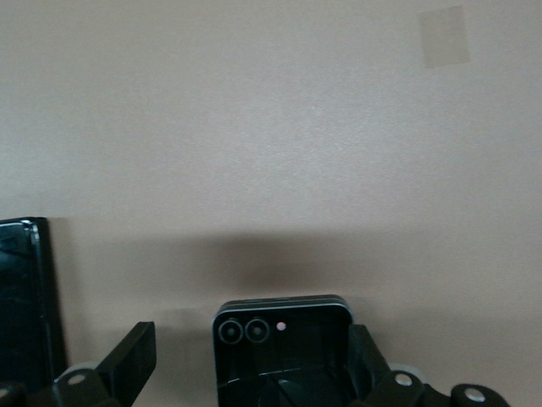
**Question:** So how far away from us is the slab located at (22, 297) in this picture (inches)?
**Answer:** 6.7 inches

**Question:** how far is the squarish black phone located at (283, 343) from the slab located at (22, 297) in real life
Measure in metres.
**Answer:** 0.138 metres

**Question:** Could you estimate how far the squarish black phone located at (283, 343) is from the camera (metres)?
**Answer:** 0.164 metres

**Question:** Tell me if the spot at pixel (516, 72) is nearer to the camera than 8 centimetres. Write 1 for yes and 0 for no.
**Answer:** 0

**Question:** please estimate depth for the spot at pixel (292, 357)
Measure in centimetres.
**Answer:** 16.3 centimetres

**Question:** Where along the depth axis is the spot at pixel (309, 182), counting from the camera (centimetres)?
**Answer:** 17.3 centimetres

